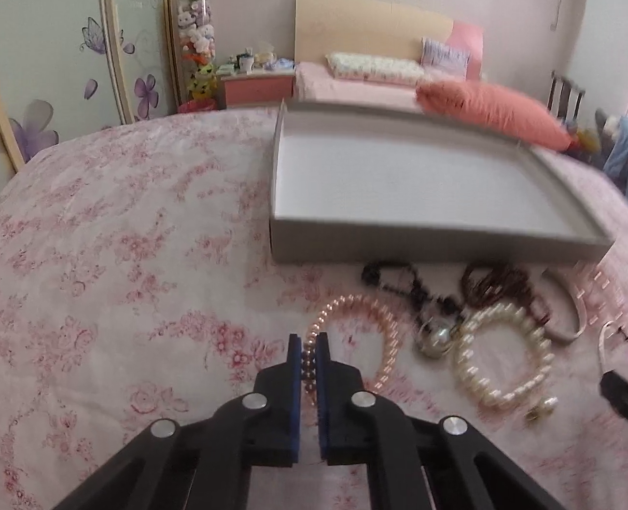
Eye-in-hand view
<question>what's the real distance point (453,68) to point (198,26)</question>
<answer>A straight line from point (453,68) to point (198,26) would be 1.814 m long.</answer>
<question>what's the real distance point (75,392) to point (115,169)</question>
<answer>A straight line from point (75,392) to point (115,169) would be 0.239 m long.</answer>
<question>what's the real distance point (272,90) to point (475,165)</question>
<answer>A straight line from point (272,90) to point (475,165) would be 1.741 m long.</answer>
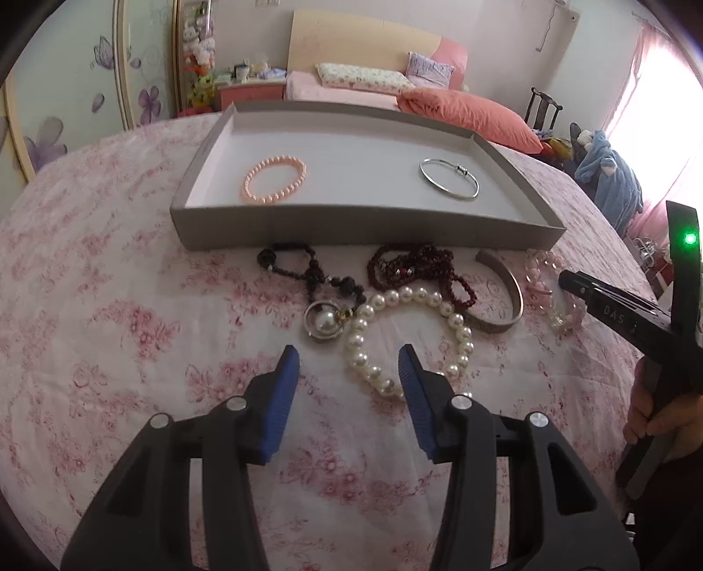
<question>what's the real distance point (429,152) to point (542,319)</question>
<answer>A straight line from point (429,152) to point (542,319) would be 0.231 m long.</answer>
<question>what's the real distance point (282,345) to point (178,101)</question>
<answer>A straight line from point (282,345) to point (178,101) would be 2.357 m long.</answer>
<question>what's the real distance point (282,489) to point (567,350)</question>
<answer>A straight line from point (282,489) to point (567,350) would be 0.216 m long.</answer>
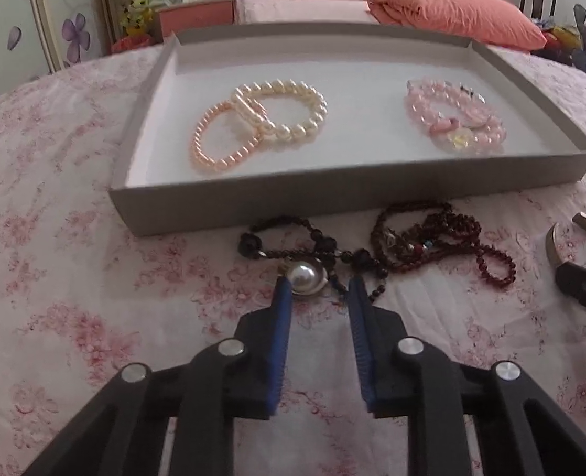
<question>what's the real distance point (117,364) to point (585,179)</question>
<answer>A straight line from point (117,364) to point (585,179) would be 0.349 m long.</answer>
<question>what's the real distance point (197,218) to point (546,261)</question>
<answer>A straight line from point (197,218) to point (546,261) would be 0.193 m long.</answer>
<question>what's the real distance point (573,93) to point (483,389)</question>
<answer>A straight line from point (573,93) to point (483,389) would be 0.496 m long.</answer>
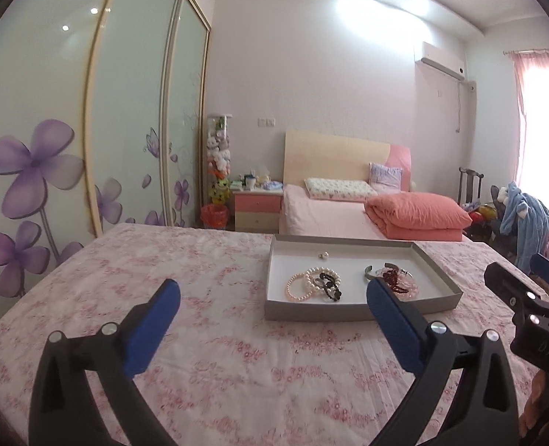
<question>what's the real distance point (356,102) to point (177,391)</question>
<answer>A straight line from point (356,102) to point (177,391) would be 2.638 m long.</answer>
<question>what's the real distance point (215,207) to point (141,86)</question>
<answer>A straight line from point (215,207) to point (141,86) would be 1.360 m long.</answer>
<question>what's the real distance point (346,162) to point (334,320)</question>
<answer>A straight line from point (346,162) to point (334,320) would be 2.237 m long.</answer>
